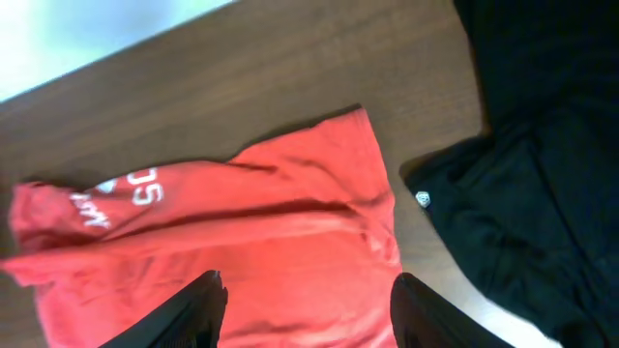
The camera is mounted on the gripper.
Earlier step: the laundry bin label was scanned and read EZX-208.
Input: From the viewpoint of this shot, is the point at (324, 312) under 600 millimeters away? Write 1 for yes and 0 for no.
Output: 1
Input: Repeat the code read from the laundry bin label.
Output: EZX-208
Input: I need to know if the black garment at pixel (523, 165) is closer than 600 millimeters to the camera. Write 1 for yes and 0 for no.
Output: 1
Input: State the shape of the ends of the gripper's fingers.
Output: Rounded
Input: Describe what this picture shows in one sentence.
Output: A crumpled red cloth with white markings lies on a brown surface beside some black fabric, with two dark gripper tips at the bottom edge.
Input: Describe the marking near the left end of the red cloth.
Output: It has white printed characters that are partly hidden by folds.
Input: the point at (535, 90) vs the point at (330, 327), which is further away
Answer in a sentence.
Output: Between the point at (330, 327) and the point at (535, 90), the one that lies farther from the camera is the point at (330, 327).
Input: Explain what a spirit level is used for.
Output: A spirit level is used to check whether a surface is perfectly horizontal or vertical.
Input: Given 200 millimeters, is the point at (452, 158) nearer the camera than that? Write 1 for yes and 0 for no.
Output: 0
